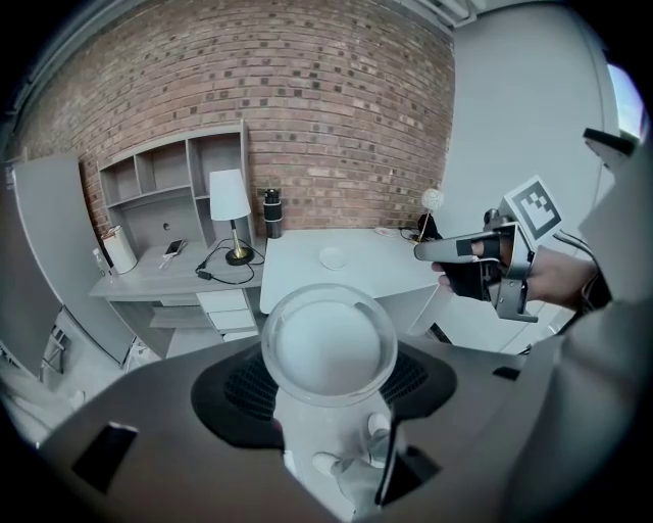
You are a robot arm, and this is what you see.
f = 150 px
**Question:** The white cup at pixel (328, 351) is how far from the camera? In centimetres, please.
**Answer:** Roughly 6.7 cm

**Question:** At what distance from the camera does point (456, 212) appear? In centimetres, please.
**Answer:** Roughly 93.5 cm

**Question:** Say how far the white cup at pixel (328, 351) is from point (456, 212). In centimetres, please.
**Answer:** Roughly 137.0 cm

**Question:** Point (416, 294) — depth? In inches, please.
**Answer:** Roughly 34.3 in

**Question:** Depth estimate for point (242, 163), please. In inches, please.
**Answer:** Roughly 21.8 in

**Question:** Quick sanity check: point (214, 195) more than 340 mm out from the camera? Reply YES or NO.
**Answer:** YES

